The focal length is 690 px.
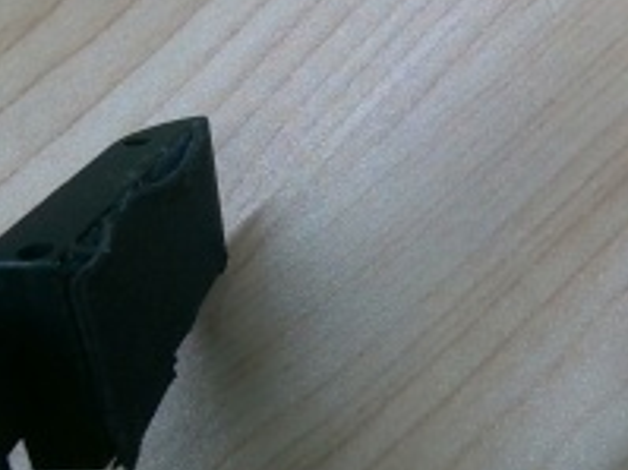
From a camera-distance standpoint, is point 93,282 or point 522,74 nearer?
point 93,282

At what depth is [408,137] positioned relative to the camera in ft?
0.363

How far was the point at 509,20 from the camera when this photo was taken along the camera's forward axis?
0.114 metres

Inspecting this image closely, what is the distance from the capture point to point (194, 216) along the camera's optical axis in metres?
0.089

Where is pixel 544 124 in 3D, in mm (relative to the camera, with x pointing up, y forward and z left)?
(18, 106, -37)

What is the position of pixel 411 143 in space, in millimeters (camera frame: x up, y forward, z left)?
(15, 110, -16)

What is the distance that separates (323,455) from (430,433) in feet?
0.049

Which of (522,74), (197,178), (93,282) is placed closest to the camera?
(93,282)

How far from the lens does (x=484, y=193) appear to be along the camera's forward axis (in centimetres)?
10.5

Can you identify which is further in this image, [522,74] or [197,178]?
[522,74]

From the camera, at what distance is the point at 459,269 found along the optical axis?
102 mm

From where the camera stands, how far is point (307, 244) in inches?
4.27

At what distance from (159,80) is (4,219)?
1.27 inches

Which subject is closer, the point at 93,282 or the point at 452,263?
the point at 93,282

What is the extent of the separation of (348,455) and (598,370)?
3.7cm

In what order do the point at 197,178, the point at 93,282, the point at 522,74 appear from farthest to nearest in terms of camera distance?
the point at 522,74, the point at 197,178, the point at 93,282

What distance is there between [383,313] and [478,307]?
0.014 meters

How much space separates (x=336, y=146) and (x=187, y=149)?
3.0 cm

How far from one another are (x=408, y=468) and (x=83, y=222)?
5.4 cm

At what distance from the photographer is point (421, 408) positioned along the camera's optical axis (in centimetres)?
9.7

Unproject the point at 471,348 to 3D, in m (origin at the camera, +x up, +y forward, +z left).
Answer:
(-0.017, 0.099, -0.023)

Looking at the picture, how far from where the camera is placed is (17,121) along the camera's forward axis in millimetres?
123

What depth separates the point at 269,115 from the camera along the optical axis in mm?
116
